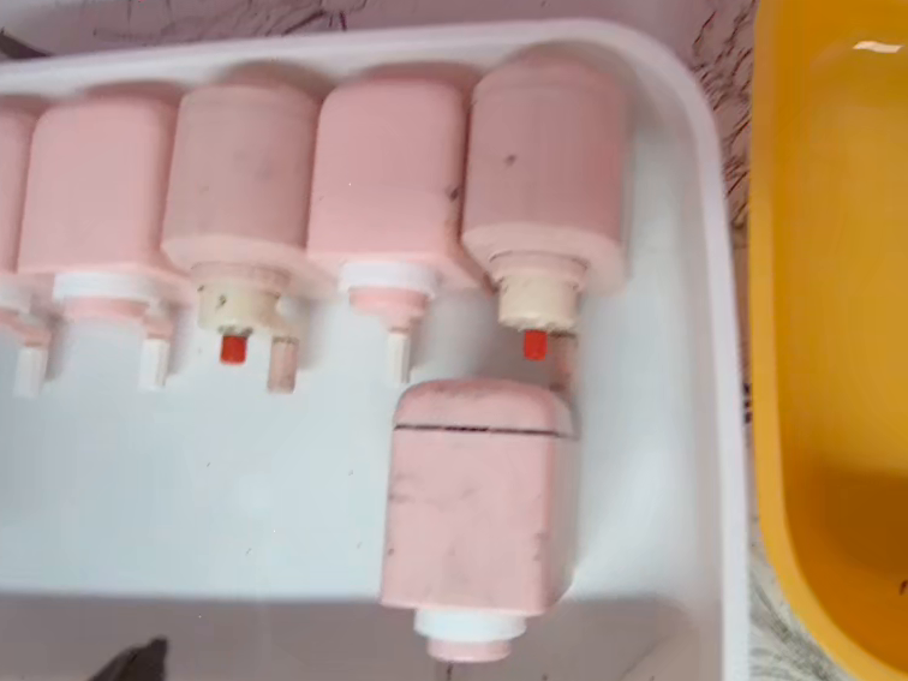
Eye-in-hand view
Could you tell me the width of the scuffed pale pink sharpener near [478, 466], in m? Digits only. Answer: 0.058
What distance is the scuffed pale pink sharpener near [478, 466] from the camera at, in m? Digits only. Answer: 0.259
